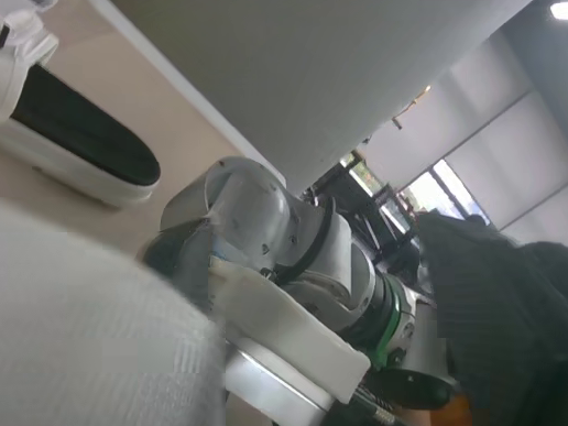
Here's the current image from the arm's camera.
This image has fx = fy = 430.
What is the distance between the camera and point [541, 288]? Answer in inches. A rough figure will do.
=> I'd estimate 3 inches.
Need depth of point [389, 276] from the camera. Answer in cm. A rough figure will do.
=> Roughly 30 centimeters from the viewpoint.
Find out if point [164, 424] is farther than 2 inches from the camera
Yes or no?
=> yes
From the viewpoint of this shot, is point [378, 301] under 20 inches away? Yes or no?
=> yes
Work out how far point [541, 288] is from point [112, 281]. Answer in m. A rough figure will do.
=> Just about 0.07 meters.
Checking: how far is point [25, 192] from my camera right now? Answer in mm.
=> Roughly 254 millimeters from the viewpoint.
